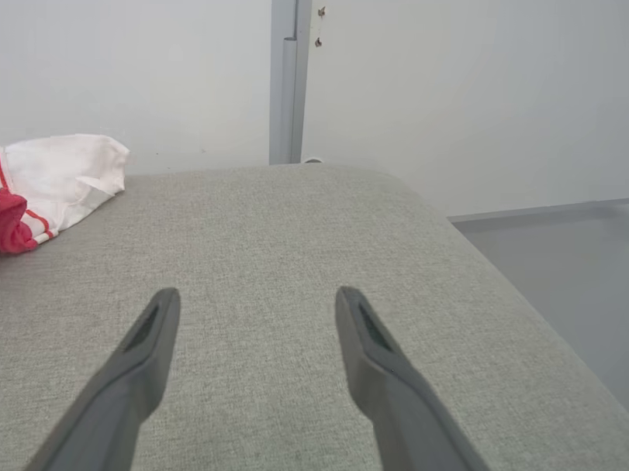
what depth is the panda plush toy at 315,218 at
I don't see any panda plush toy in this image.
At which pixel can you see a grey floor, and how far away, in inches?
606,279, 40.0 inches
